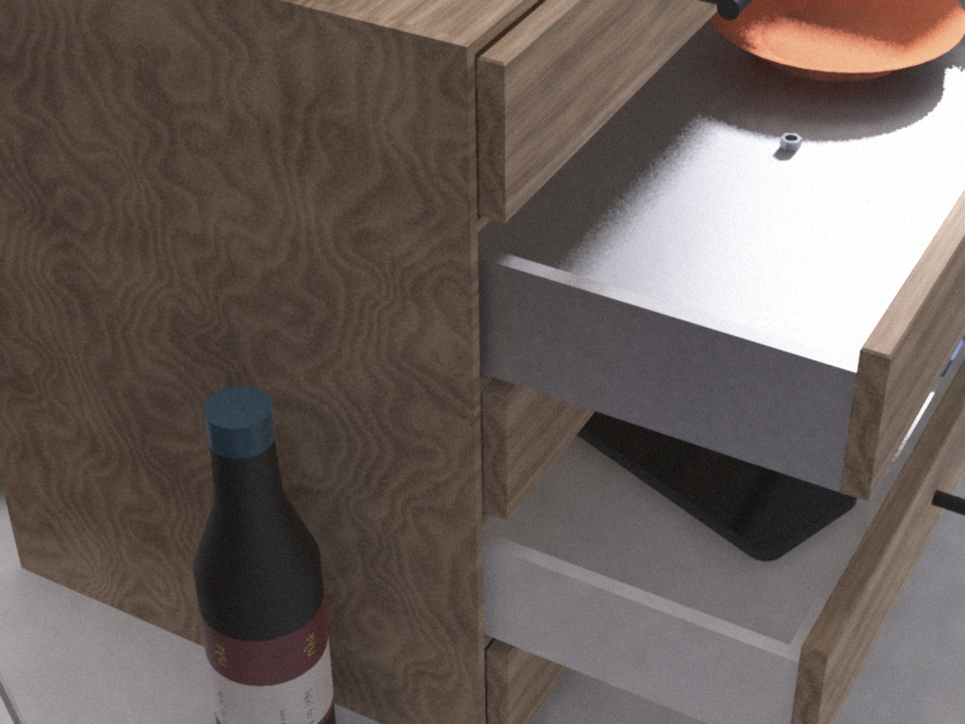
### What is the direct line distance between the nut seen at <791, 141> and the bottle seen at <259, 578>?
349 mm

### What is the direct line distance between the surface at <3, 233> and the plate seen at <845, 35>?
476 mm

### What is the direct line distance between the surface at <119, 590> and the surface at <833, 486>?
455 mm

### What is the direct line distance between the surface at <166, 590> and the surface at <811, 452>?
414 mm

